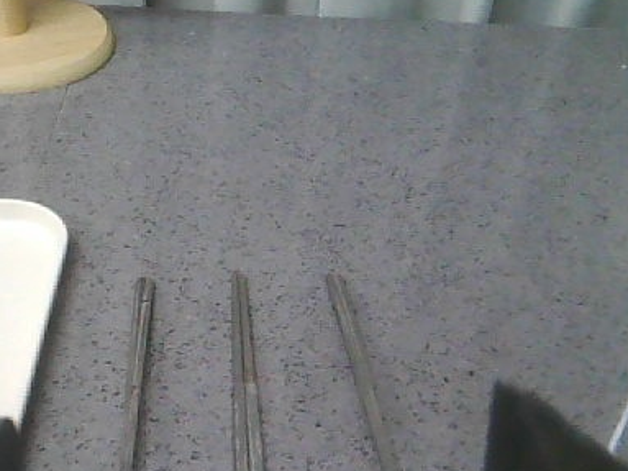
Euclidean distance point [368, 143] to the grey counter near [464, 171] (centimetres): 6.4
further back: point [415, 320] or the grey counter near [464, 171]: grey counter near [464, 171]
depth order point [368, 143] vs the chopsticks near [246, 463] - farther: point [368, 143]
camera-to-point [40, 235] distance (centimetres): 41.6
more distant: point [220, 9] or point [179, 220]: point [220, 9]
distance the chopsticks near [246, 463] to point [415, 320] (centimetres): 12.0
